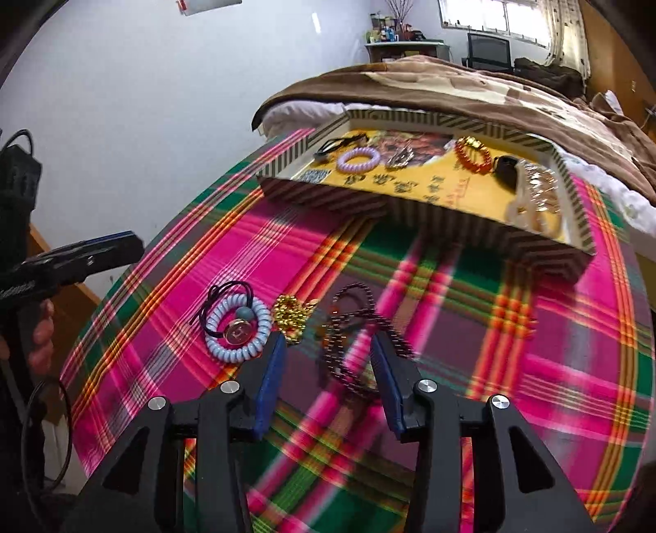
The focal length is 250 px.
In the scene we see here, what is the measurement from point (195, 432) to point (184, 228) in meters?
0.287

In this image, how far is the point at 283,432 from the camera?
122 mm

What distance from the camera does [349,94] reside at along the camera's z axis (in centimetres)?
62.3

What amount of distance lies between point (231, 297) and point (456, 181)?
0.786 ft

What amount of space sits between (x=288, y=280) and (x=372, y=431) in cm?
12.4

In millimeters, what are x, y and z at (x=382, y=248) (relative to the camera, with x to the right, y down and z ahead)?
(44, -21, 193)

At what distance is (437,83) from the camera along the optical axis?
668 mm

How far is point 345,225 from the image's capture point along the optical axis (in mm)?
219

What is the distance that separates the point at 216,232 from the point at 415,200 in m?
0.208

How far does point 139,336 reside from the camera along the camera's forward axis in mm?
188

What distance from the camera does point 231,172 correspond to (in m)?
0.364

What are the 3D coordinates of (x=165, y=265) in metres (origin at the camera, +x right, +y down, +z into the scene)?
(-0.185, -0.012, 0.248)

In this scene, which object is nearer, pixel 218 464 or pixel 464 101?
pixel 218 464

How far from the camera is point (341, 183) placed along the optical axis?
0.846ft

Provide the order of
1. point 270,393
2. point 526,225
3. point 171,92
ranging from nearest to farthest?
point 270,393, point 526,225, point 171,92

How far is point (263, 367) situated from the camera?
9.0cm

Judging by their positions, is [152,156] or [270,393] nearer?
[270,393]

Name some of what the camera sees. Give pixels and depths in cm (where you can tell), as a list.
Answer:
- pale blue coil hair tie (212, 324)
- plaid cloth (533, 328): 12.2 cm
- black hair tie (339, 143)
- gold chain (291, 318)
- dark beaded necklace (353, 349)
